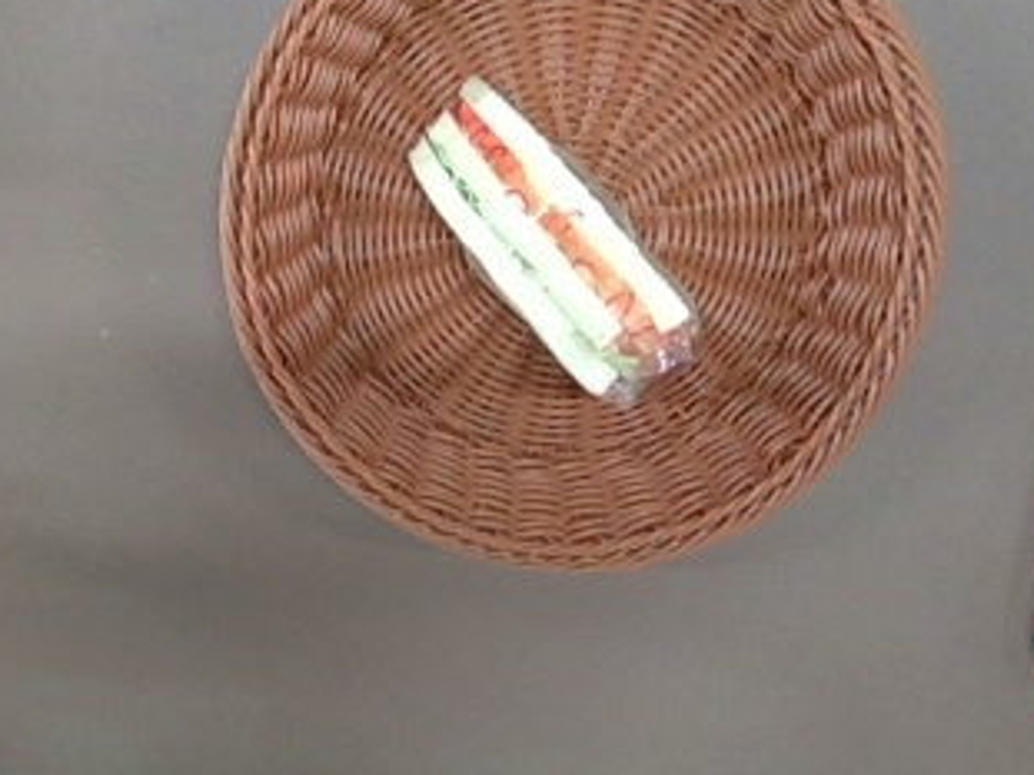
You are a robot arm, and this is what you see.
How far back from the lens is the basket @ column 324, row 320 (cm)? A rough figure will do. Reply in plain English.
Relative to the camera, the basket @ column 324, row 320 sits at a depth of 58 cm.
From where this photo was taken, how far away is the sandwich @ column 546, row 241 (cm)? A rough figure will do. Reply in plain English.
The camera sees the sandwich @ column 546, row 241 at a depth of 49 cm.
In the real world, how wide is the sandwich @ column 546, row 241 (cm)? A rough figure will do. Reply in plain English.
The real width of the sandwich @ column 546, row 241 is roughly 5 cm.
Distance of the basket @ column 324, row 320 relative to the sandwich @ column 546, row 241 (cm)? A rough figure will do. Reply in plain English.
The basket @ column 324, row 320 lies at a distance from the sandwich @ column 546, row 241 of about 13 cm.
